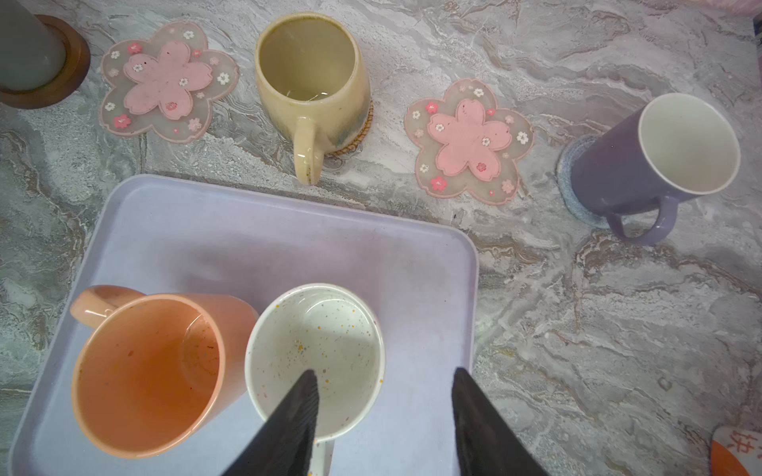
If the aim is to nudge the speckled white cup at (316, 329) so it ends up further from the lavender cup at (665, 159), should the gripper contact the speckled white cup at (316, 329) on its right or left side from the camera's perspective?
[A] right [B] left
A
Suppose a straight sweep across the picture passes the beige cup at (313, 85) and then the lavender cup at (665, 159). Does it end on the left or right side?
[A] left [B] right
B
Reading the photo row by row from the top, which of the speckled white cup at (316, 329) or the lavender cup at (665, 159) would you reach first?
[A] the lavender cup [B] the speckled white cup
A
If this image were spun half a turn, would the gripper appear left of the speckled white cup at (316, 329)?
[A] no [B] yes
B
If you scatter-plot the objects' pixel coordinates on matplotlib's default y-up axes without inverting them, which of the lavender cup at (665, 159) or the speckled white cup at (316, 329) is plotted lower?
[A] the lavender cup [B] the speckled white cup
A
